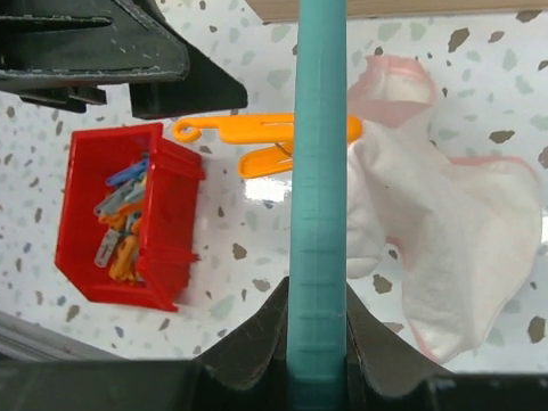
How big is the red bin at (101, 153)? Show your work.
Real size ≈ 18.4 cm
Edges: (120, 303), (142, 126)
Size in pixels = √((142 − 120)² + (303 − 126)²) = 178 px
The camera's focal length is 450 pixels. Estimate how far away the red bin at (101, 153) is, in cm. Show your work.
Depth = focal length × real size / size in pixels = 450 × 18.4 / 178 = 46.5 cm
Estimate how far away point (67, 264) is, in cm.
45.7
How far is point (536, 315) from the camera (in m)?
0.348
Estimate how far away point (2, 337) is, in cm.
57.8
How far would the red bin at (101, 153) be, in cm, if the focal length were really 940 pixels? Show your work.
Depth = focal length × real size / size in pixels = 940 × 18.4 / 178 = 97.2 cm
